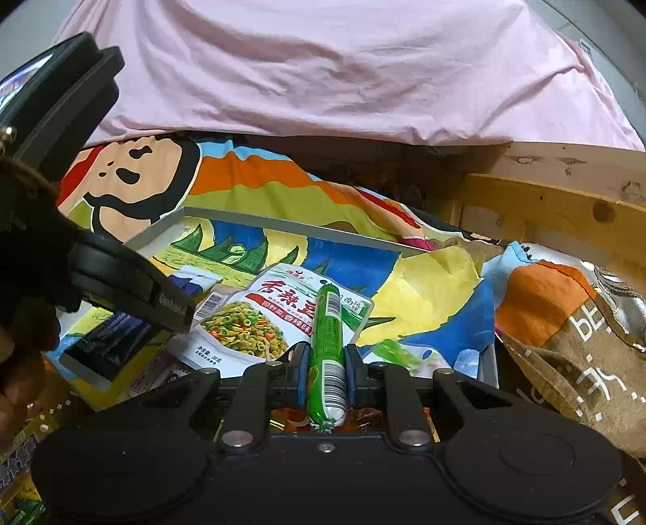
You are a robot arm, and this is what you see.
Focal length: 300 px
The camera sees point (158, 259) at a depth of 0.315 metres.
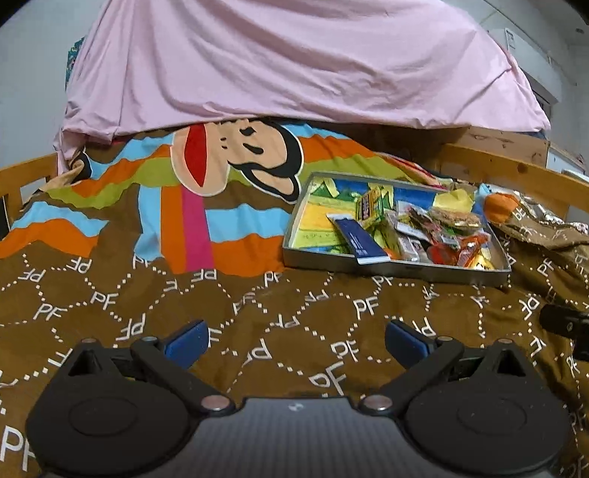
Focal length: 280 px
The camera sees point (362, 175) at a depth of 0.564 metres.
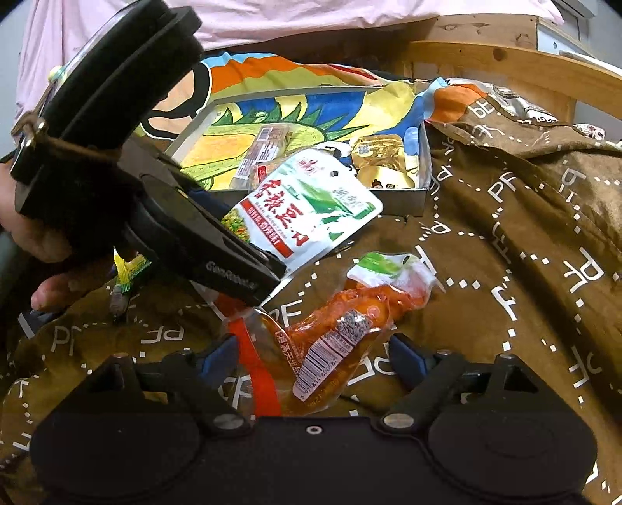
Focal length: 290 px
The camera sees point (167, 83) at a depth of 0.070 metres.
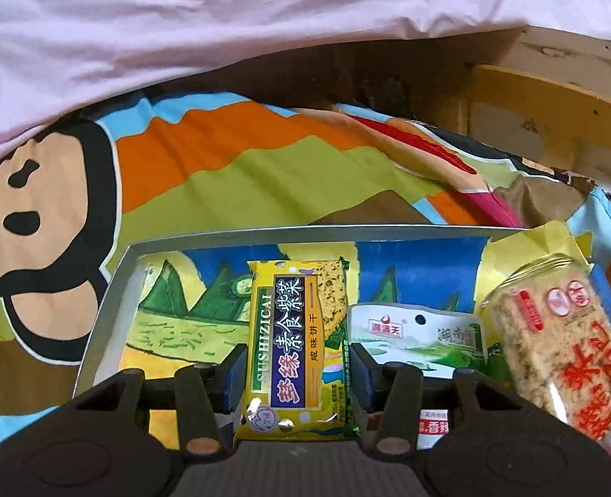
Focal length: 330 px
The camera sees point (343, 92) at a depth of 0.485 metres.
